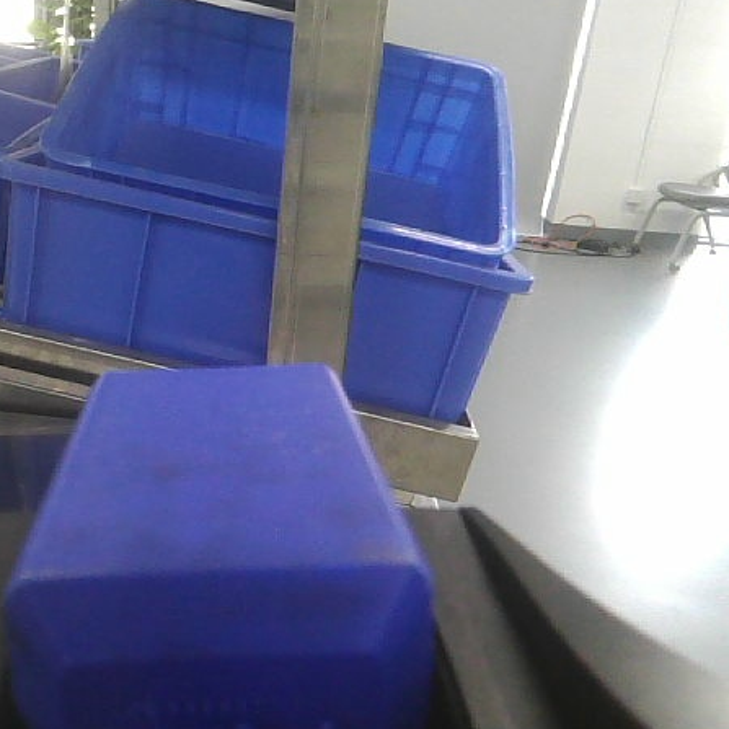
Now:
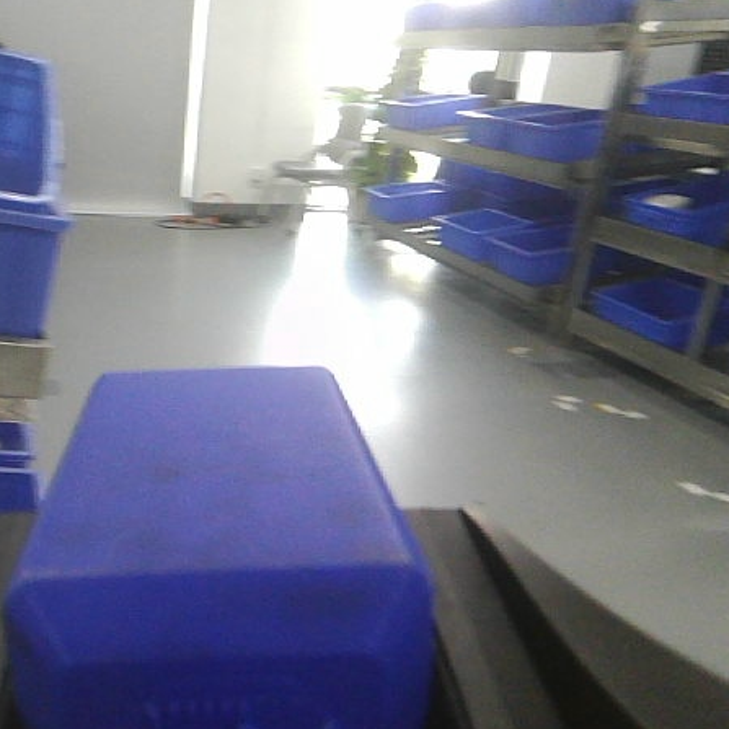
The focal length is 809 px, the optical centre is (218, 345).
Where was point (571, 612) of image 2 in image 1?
on the gripper
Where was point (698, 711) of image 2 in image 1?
on the gripper
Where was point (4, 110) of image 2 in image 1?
[427, 127]
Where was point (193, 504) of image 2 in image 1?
moved
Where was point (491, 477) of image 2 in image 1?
out of view
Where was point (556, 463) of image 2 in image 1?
out of view
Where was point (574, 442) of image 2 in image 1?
out of view
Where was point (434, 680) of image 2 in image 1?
on the gripper
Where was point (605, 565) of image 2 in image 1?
out of view
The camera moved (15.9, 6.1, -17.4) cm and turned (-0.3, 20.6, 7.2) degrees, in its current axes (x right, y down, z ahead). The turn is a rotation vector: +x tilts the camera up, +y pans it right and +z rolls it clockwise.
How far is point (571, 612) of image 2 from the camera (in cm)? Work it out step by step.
Same point in image 1: it moves with the camera, so can't triangulate
Depth by eye: about 8.4 cm
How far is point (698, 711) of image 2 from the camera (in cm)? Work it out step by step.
Same point in image 1: it moves with the camera, so can't triangulate
Depth by eye: about 6.7 cm
